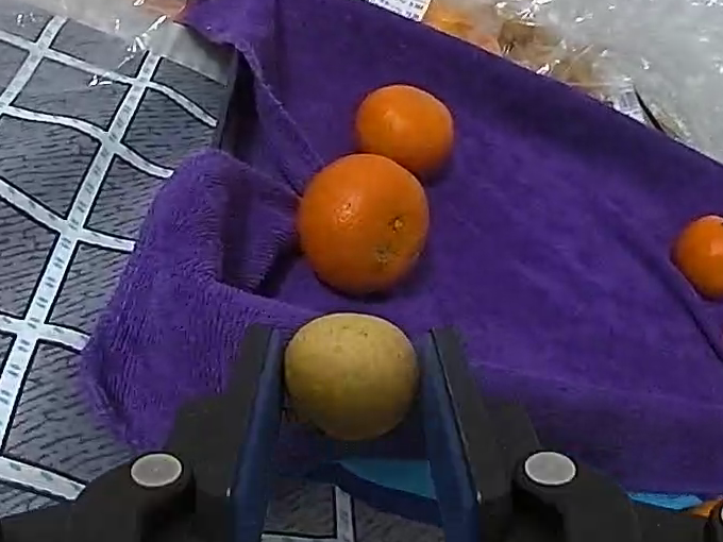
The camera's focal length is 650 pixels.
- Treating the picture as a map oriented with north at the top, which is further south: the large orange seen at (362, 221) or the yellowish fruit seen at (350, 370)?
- The yellowish fruit.
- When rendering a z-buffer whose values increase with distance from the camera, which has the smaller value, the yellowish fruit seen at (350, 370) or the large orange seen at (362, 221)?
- The yellowish fruit.
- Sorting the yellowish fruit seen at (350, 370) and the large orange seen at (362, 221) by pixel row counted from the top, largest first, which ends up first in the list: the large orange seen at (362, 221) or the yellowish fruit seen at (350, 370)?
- The yellowish fruit.
